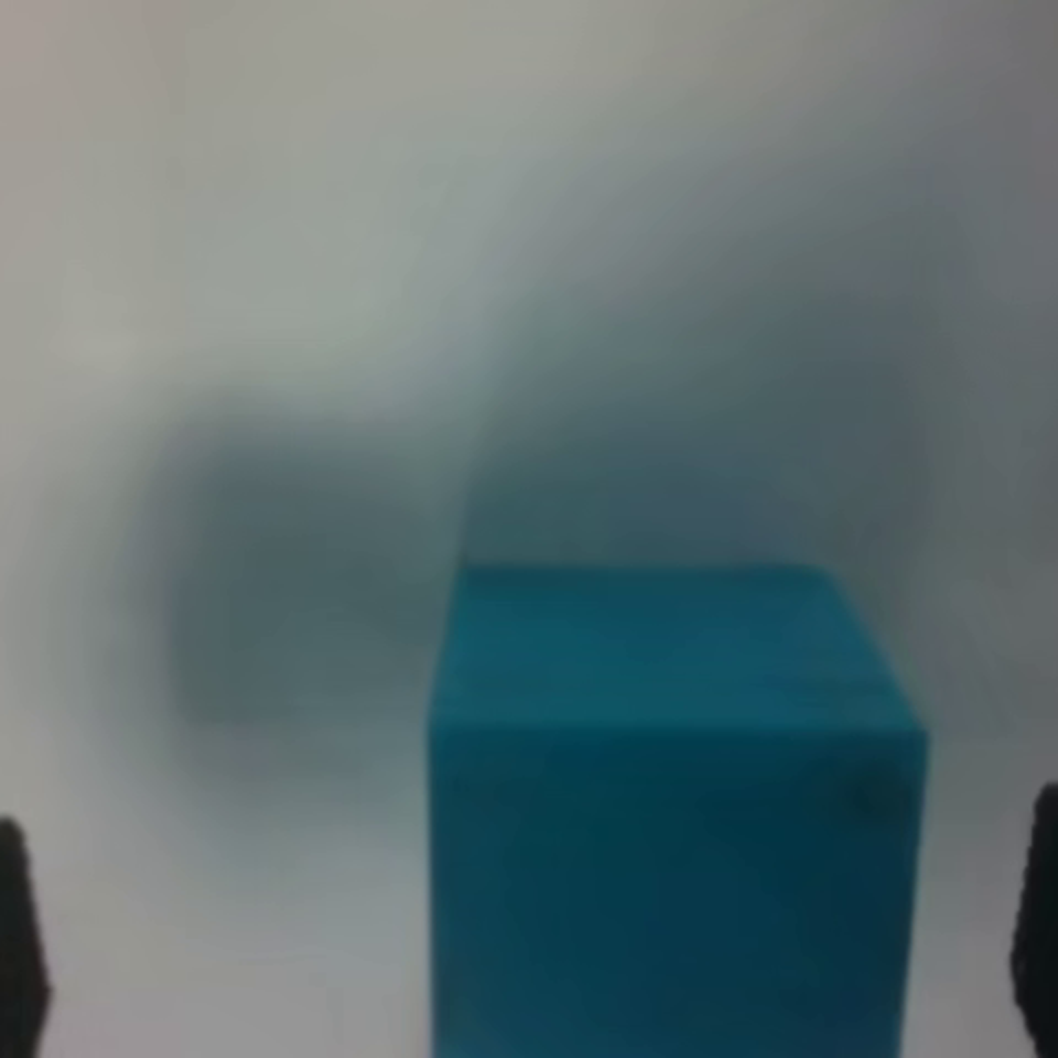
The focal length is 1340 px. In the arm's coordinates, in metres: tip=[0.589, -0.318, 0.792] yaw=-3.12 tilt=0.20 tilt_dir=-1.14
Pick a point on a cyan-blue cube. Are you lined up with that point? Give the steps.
Cyan-blue cube: pixel (675, 792)
Going straight down, the gripper lands at: (499, 865)
Gap right in the picture: about 0.014 m
Gap up in the picture: about 0.012 m
Picture right, in the arm's axes = (cos(yaw), sin(yaw)) = (cos(-3.12), sin(-3.12)) = (-1.000, -0.022)
Picture up, in the arm's axes = (-sin(yaw), cos(yaw)) = (0.022, -1.000)
Move = gap right * picture right + gap up * picture up = 0.014 * (-1.000, -0.022) + 0.012 * (0.022, -1.000) = (-0.014, -0.012) m
Goal = tip + move = (0.589, -0.318) + (-0.014, -0.012) = (0.575, -0.330) m
Length of the move = sqrt((-0.014)^2 + (-0.012)^2) = 0.018 m
Lined up (within 0.02 m)? 0.018 < 0.02, so yes
